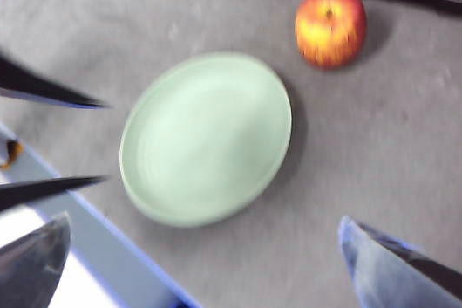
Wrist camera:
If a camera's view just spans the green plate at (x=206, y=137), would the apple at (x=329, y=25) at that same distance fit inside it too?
yes

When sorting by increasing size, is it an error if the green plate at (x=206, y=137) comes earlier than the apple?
yes

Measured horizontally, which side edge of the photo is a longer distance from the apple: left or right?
left

